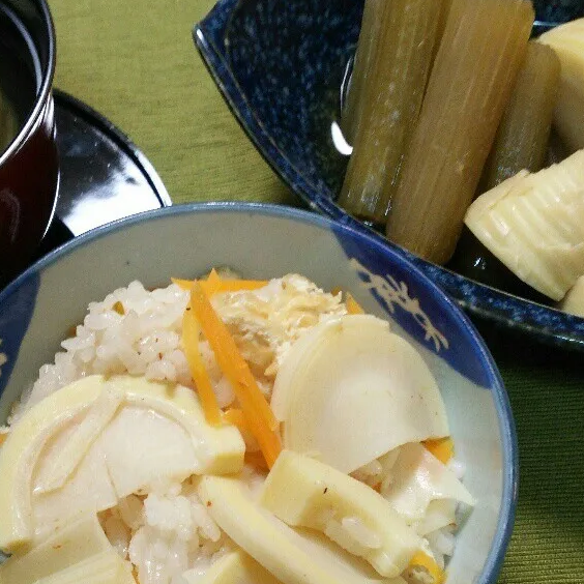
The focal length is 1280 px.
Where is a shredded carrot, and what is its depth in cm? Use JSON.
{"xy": [238, 376], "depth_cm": 25.2}
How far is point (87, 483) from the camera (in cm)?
24.9
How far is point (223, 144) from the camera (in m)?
0.339
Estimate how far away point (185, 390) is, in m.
0.257
